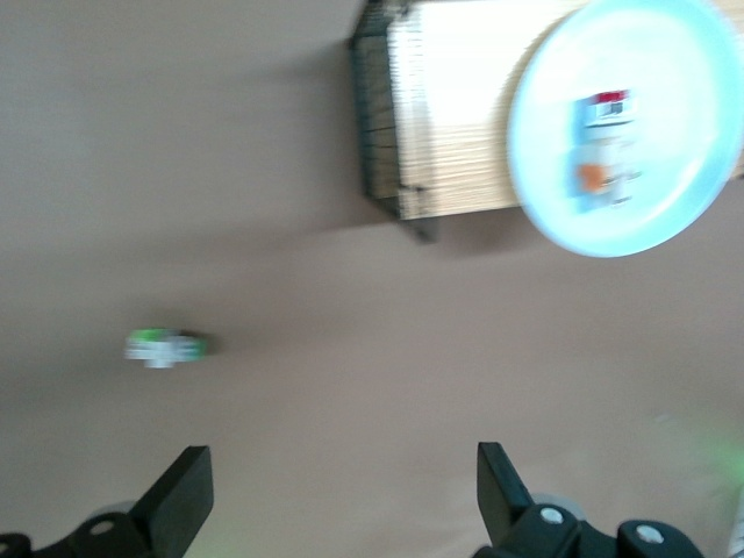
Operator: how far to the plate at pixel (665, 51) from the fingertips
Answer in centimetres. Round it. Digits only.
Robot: 36
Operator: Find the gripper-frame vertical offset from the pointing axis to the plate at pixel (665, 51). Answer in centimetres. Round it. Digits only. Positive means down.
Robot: -22
